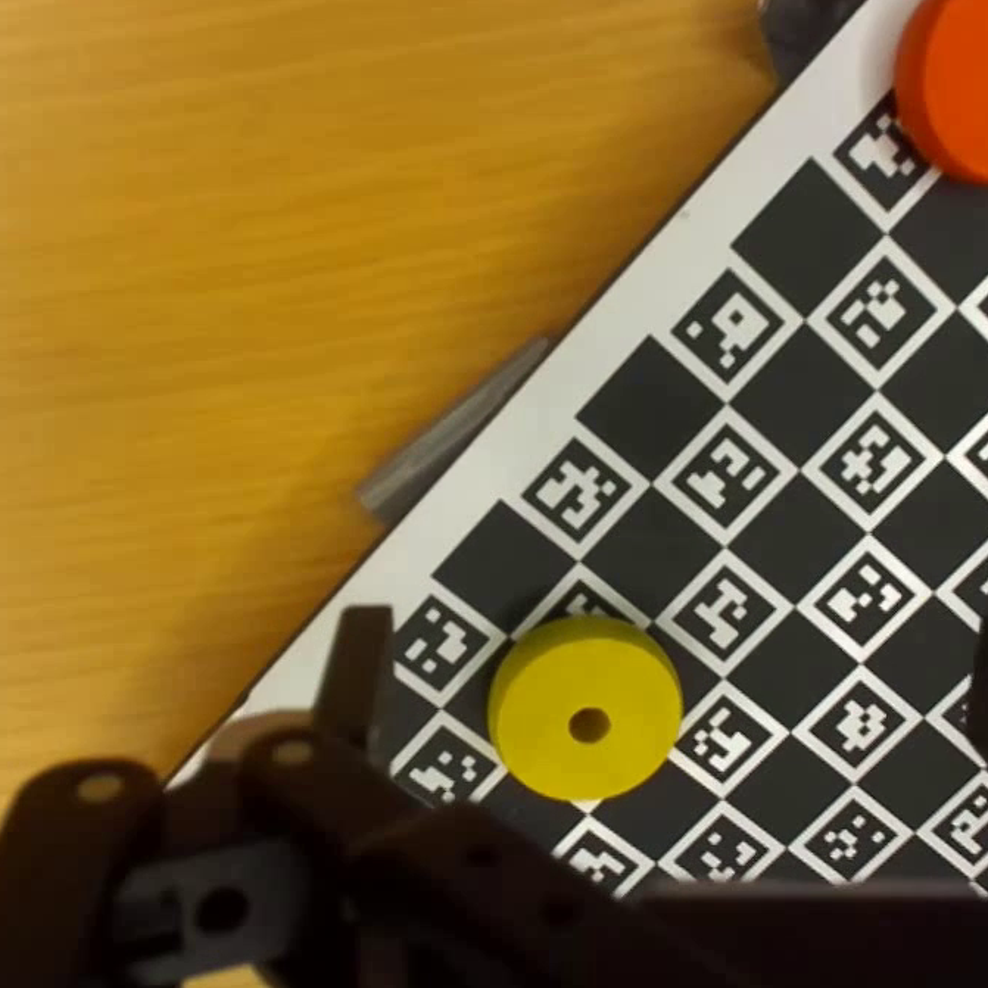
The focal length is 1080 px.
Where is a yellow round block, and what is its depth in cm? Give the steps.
Location: (586, 691)
Endpoints: (489, 708), (680, 708)
Size in the image = 680 - 489 = 191 px
True size ≈ 3.6 cm
Distance = focal length × true size / size in the image = 1080 × 3.6 / 191 = 20.4 cm
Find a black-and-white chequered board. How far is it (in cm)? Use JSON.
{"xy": [887, 418], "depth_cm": 20.1}
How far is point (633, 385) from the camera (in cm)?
19.4
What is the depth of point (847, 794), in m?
0.227
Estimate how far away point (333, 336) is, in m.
0.210
